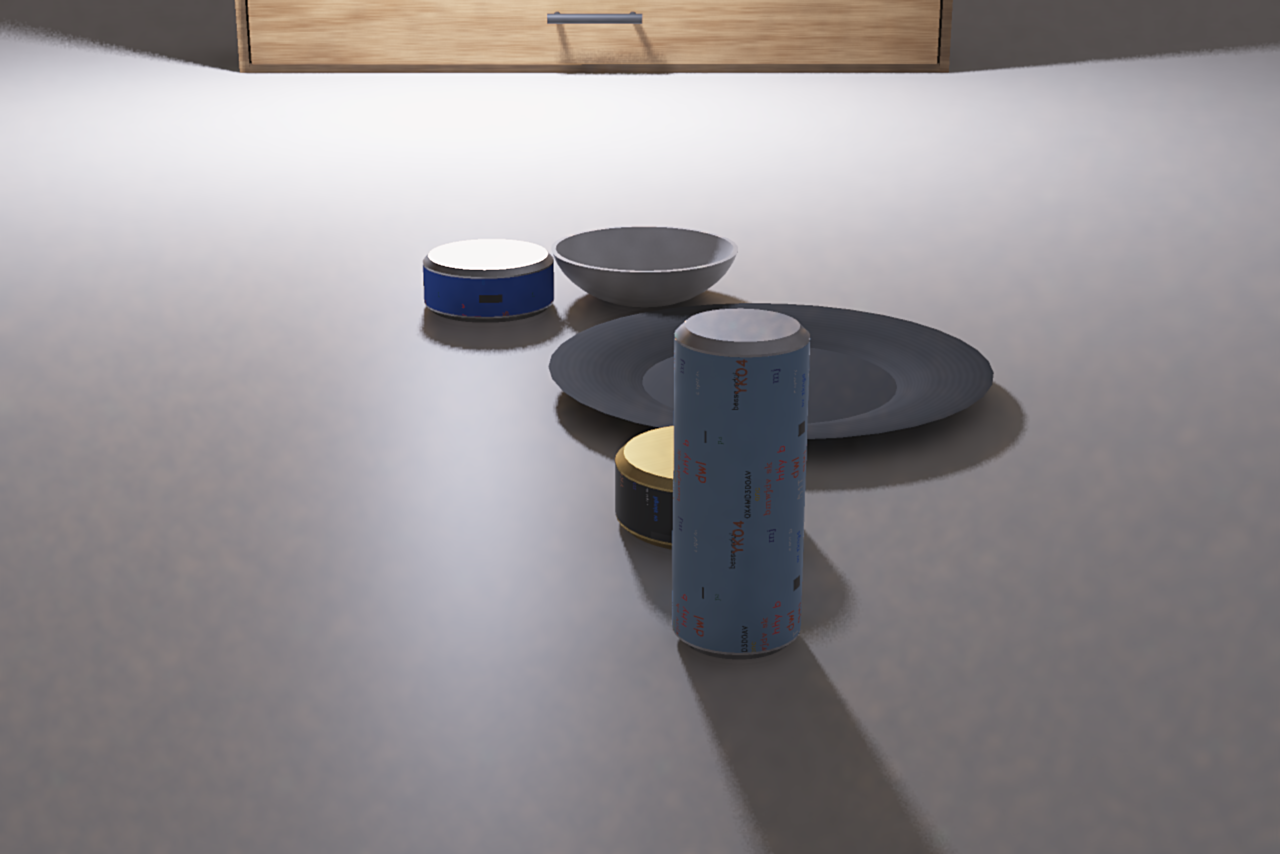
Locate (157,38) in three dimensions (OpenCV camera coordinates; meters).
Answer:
(-0.593, -0.477, 2.377)

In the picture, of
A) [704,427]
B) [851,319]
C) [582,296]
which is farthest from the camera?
[582,296]

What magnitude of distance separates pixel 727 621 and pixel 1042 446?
0.309 meters

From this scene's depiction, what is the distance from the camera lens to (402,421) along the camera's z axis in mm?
1050

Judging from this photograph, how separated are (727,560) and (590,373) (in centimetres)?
34.7

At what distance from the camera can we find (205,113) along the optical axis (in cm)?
190.6

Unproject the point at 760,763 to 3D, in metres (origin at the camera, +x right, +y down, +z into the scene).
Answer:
(0.044, 0.122, 0.701)

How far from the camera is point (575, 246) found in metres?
1.308

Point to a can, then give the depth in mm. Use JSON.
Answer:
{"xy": [488, 280], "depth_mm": 1214}

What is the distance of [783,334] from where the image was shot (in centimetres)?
74.4

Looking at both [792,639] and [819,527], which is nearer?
[792,639]

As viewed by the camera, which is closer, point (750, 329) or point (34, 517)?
point (750, 329)

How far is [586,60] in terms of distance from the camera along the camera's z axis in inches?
83.56

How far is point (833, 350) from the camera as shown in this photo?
1.159m

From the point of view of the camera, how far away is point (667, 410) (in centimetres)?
104.4

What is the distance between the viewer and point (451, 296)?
122.3cm

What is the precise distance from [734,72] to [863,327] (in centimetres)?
101.9

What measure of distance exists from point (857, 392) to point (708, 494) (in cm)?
34.7
